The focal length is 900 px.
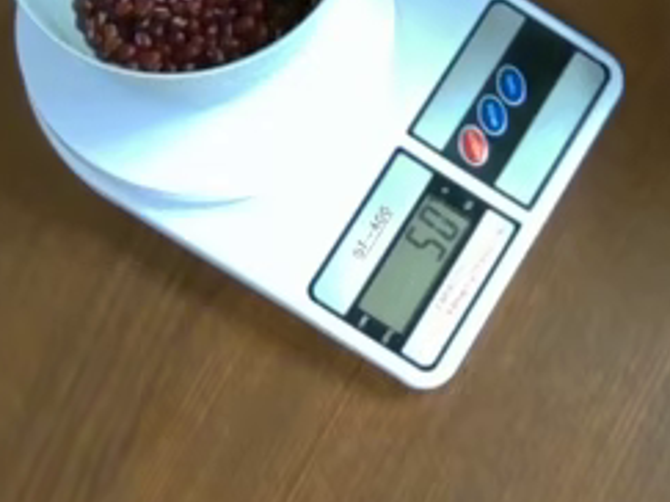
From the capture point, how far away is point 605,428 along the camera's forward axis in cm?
33.8

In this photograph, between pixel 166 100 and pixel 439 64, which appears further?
pixel 439 64

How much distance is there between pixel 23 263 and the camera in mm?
359

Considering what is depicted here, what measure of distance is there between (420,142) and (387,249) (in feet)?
0.144

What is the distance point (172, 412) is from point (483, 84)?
175mm

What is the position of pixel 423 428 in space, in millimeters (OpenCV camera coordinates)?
(33, 68, 339)

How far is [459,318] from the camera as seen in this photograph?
1.097ft

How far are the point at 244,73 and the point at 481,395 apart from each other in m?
0.149

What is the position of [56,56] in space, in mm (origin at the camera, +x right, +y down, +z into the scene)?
(-104, -72, 338)

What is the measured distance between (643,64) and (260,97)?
0.532 ft

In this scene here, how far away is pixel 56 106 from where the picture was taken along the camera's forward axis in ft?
1.102

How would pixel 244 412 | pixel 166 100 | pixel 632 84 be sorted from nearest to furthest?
pixel 166 100 < pixel 244 412 < pixel 632 84

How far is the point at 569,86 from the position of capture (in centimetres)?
35.6

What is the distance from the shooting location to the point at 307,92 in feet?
1.097

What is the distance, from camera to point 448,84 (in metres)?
0.352

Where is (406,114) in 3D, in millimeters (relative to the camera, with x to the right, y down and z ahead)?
(27, -52, 348)

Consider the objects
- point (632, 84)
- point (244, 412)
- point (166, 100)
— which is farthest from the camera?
point (632, 84)

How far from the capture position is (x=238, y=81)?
0.304 metres

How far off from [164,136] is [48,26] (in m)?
0.056

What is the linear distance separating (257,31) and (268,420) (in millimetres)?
144

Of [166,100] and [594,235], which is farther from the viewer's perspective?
[594,235]

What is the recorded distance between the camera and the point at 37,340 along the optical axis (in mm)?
351
